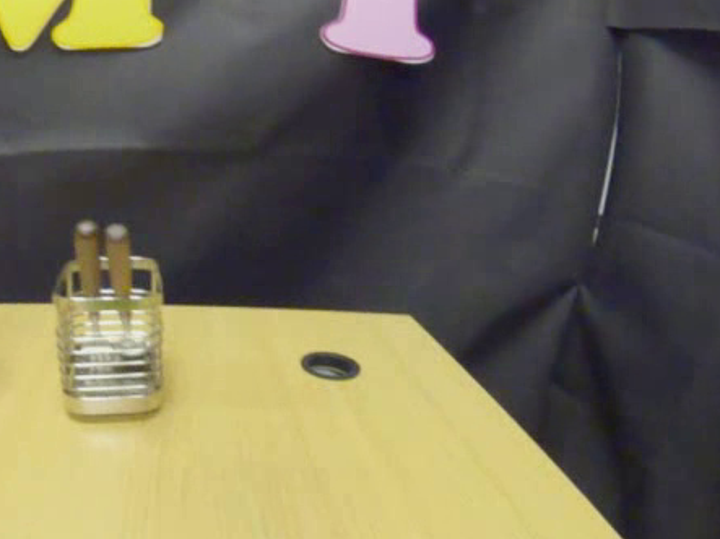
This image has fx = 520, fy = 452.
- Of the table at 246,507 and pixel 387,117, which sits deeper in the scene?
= pixel 387,117
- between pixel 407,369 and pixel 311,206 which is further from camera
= pixel 311,206
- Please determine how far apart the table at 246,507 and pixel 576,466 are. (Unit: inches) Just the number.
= 27.8
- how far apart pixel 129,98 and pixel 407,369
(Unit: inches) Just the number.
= 21.1
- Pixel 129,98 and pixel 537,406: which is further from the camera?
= pixel 537,406
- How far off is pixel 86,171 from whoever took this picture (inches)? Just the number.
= 24.8
